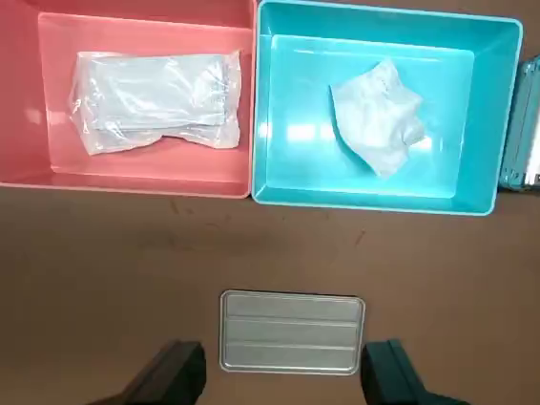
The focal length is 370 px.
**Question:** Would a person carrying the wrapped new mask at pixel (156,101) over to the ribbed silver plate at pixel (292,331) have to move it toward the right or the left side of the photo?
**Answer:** right

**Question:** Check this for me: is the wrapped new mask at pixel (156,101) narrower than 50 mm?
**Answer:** no

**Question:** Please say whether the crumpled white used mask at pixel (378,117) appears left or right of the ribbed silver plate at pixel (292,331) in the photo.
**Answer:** right

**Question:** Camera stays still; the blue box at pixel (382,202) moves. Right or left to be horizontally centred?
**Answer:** left

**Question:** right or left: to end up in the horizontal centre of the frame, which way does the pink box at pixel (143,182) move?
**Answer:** right

